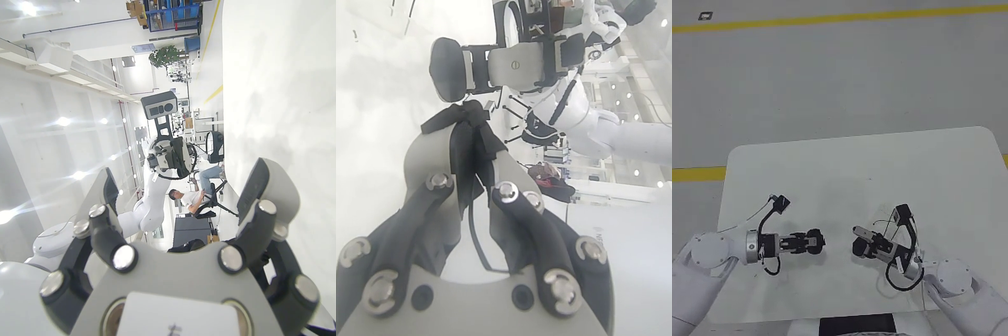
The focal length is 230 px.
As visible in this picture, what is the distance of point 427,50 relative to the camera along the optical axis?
329mm

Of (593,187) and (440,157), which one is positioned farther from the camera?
(593,187)

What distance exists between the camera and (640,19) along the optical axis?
196.2 cm

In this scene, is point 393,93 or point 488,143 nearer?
point 488,143

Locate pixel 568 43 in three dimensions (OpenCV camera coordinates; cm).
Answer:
(5.0, -9.8, 17.5)

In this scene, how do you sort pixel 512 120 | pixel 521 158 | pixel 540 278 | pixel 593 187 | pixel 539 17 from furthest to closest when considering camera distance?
1. pixel 593 187
2. pixel 521 158
3. pixel 512 120
4. pixel 539 17
5. pixel 540 278

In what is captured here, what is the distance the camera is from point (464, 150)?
0.374 feet

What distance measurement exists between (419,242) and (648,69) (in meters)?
6.390

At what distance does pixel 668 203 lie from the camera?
38.8cm

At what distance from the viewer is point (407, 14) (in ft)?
0.904

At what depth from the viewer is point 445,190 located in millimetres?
91

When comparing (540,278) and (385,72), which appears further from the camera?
(385,72)

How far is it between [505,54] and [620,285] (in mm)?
291

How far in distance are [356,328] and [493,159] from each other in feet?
0.229

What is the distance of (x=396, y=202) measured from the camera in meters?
0.311

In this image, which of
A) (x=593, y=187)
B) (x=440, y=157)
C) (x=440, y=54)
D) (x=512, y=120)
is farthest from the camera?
(x=593, y=187)

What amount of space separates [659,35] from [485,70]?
6.610 meters

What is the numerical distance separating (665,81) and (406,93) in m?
5.986

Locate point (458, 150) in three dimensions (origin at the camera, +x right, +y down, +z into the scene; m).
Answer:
(-0.022, -0.009, 0.108)

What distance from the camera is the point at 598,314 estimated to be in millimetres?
70

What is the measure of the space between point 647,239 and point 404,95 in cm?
37.3

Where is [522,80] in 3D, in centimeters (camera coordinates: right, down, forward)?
(1.8, -9.1, 22.9)

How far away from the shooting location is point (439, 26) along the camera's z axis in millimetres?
349
